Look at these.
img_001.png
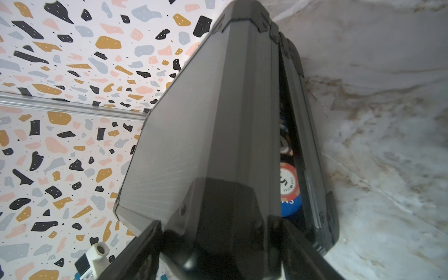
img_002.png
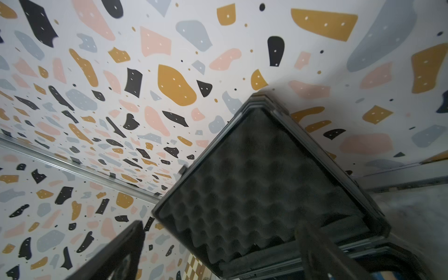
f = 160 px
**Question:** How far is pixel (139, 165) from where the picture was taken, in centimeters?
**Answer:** 48.9

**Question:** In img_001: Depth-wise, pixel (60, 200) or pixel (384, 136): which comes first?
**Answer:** pixel (384, 136)

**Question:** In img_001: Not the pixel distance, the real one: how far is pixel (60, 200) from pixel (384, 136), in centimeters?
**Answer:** 85.5

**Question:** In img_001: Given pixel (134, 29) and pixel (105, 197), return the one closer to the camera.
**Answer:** pixel (134, 29)

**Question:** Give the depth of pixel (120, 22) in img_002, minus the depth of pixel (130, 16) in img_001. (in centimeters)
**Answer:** -16.6

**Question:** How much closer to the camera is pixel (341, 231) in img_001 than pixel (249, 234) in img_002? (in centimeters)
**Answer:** 12.9

